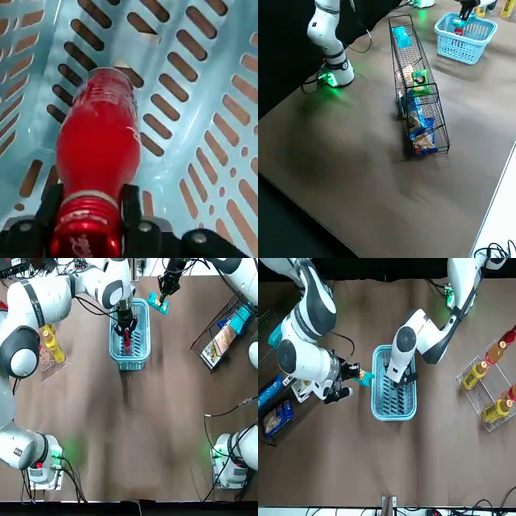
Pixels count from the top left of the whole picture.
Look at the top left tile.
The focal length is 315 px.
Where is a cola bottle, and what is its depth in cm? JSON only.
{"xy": [94, 144], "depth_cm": 16.4}
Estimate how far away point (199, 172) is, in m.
0.292
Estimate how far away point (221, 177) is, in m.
0.256
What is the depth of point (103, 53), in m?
0.297
